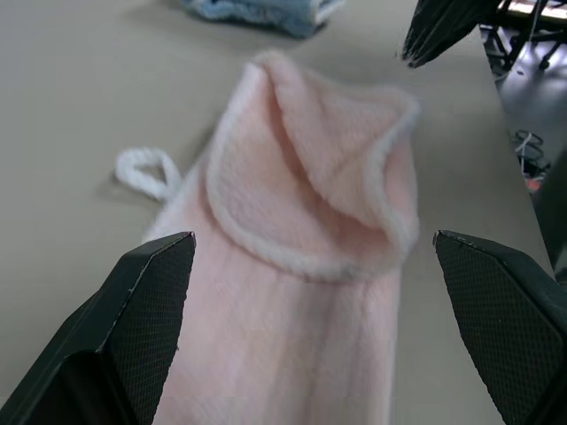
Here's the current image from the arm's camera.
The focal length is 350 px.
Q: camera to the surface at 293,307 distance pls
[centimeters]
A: 13.5 cm from the camera.
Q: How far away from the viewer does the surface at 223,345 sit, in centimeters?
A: 12.2 cm or so.
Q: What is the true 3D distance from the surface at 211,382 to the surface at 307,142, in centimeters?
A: It comes to 11.5 cm.
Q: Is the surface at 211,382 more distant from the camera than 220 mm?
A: No.
